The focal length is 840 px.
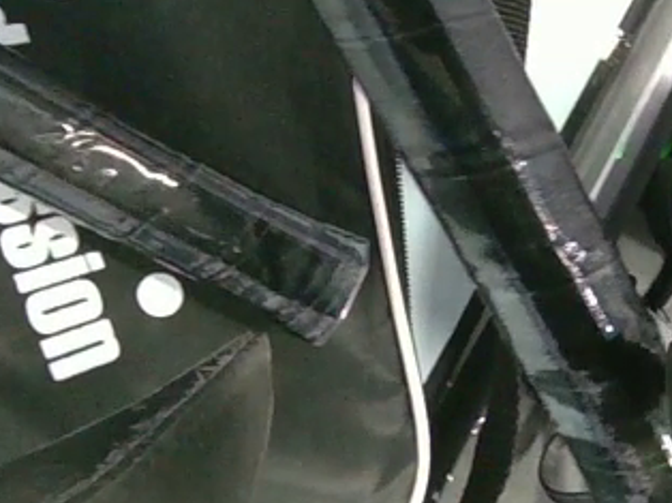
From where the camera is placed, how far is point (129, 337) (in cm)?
21.0

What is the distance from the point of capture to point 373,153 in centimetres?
23.5

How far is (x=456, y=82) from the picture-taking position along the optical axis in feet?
0.363

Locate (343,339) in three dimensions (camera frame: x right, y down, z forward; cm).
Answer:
(0.3, 2.4, 23.2)

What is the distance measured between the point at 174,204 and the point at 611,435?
109 mm

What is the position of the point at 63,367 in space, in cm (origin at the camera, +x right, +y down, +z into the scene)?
(-6.1, 2.7, 20.5)

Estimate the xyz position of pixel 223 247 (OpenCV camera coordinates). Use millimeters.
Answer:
(-25, -1, 199)

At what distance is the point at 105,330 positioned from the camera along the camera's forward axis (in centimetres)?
20.8

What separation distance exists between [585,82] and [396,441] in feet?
0.457

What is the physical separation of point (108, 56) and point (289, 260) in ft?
0.209

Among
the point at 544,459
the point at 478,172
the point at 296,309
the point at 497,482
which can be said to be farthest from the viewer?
the point at 544,459

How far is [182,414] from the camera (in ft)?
0.355

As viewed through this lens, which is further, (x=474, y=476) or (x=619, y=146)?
(x=619, y=146)

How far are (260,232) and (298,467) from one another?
0.222 ft

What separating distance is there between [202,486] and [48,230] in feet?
0.363

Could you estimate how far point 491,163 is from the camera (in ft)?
0.374

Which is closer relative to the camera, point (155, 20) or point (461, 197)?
point (461, 197)

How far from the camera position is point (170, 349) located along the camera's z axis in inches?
8.43

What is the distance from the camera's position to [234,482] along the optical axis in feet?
0.407

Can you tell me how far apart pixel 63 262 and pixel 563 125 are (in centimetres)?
16.5

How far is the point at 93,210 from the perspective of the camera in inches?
7.48

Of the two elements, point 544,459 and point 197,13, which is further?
point 544,459

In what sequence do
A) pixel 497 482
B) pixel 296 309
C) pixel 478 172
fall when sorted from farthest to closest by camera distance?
pixel 497 482 → pixel 296 309 → pixel 478 172
